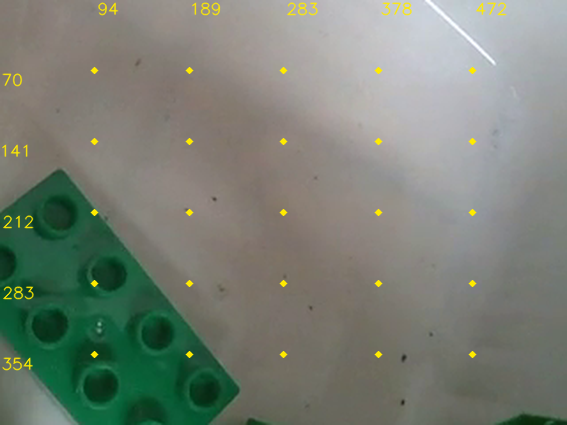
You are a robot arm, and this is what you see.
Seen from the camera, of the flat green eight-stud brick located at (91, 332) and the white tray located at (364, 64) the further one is the white tray.
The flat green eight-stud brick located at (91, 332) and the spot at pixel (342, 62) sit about 4.3 inches from each other.
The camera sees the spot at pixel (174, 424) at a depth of 5.8 inches.
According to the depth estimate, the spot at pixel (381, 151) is 8.1 inches from the camera.
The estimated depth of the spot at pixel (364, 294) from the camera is 7.8 inches.
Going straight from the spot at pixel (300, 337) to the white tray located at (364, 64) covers 3.2 inches.
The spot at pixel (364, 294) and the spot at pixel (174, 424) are 2.8 inches apart.
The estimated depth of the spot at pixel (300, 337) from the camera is 7.3 inches.
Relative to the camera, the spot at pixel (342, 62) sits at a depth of 8.1 inches.
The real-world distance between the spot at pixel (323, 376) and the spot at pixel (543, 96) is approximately 4.0 inches.
